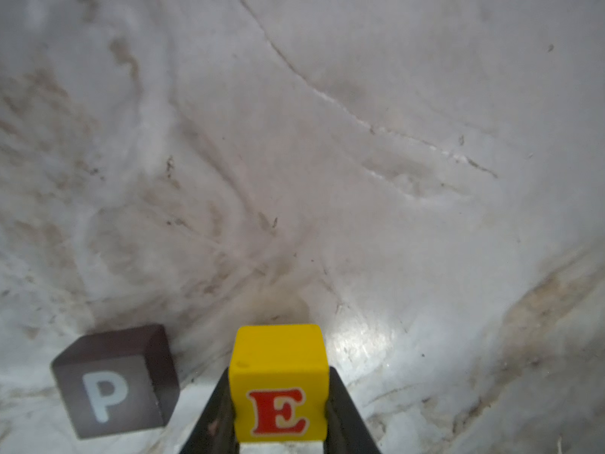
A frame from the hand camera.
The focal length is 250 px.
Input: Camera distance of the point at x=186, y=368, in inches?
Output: 3.7
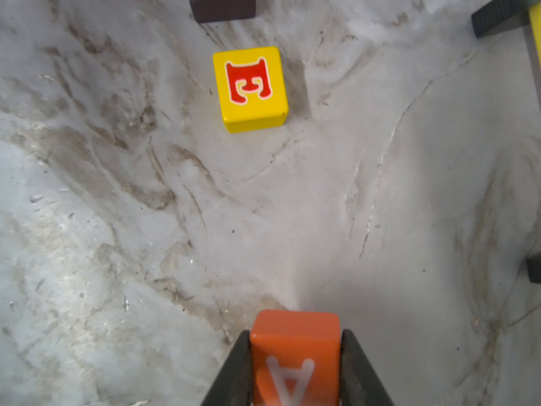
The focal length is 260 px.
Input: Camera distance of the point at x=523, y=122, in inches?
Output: 5.6
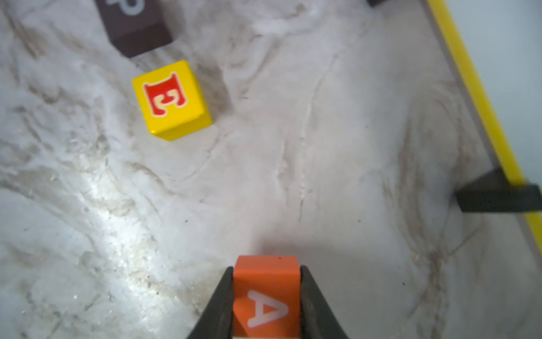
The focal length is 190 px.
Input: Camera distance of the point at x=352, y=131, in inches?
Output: 4.7
